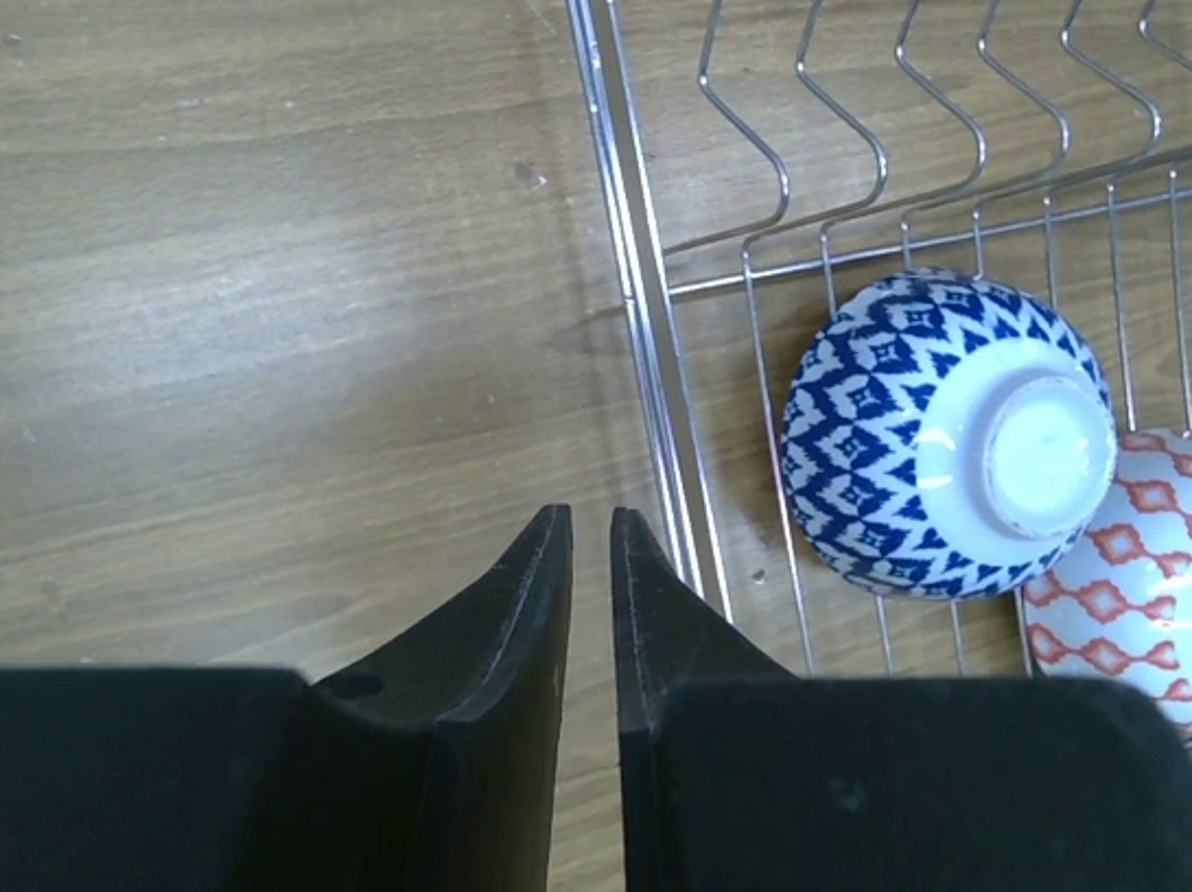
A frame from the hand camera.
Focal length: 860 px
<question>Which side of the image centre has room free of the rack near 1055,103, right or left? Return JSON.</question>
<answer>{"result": "left"}</answer>
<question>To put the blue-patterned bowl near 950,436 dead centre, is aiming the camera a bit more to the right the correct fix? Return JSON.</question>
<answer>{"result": "yes"}</answer>
